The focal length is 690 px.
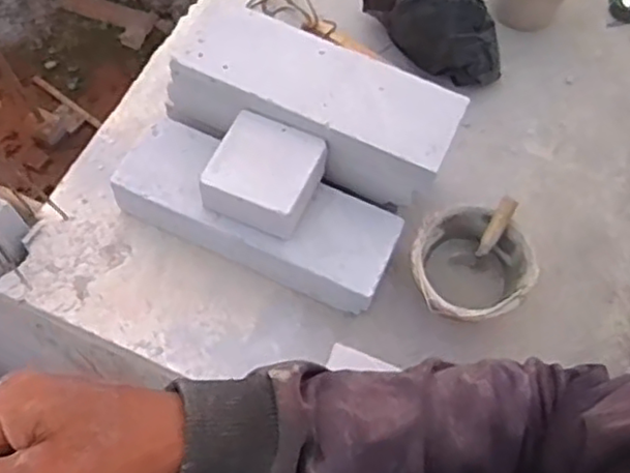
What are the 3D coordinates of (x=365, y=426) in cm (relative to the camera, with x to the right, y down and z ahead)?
(2.4, 9.2, 33.4)

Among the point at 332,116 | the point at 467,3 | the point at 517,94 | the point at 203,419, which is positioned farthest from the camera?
the point at 517,94

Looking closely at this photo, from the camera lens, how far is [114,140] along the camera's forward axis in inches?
64.49

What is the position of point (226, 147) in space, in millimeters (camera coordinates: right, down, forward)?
(-177, -177, 1363)

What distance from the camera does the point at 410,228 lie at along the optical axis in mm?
1539

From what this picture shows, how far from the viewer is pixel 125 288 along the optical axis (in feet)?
4.833

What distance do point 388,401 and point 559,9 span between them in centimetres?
180.6

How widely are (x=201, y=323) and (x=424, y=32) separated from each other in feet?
2.817

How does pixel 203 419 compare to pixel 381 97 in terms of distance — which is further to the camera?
pixel 381 97

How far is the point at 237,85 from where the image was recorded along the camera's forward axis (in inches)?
53.73

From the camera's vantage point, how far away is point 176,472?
0.293 metres

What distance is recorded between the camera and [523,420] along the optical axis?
0.361 meters

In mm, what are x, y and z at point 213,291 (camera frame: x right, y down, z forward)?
(-220, 119, 1495)

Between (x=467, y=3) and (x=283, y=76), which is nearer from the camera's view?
(x=283, y=76)

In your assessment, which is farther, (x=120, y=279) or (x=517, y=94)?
(x=517, y=94)

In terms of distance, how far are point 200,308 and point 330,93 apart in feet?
1.738

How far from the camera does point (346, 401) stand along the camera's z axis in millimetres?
340

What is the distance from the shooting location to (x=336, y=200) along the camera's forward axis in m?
1.443

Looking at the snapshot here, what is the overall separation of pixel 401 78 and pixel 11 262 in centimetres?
90.8

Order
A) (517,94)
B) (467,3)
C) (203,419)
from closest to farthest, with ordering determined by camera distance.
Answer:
(203,419) < (467,3) < (517,94)

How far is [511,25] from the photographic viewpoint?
1.827 m

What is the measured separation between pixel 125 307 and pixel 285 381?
3.927ft

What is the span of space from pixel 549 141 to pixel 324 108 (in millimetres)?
675
